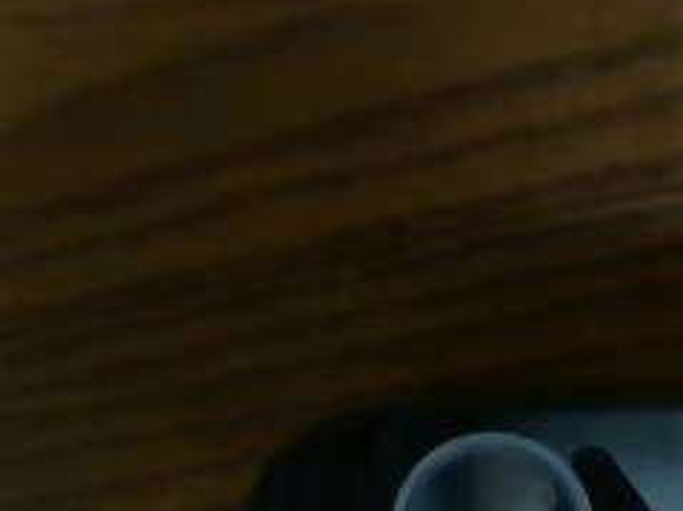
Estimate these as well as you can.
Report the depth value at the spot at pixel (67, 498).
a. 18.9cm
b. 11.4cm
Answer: a.
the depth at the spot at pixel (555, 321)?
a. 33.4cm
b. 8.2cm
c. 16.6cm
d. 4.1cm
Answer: c.
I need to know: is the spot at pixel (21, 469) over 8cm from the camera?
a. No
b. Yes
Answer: b.
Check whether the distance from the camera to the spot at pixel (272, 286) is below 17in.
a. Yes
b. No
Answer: a.
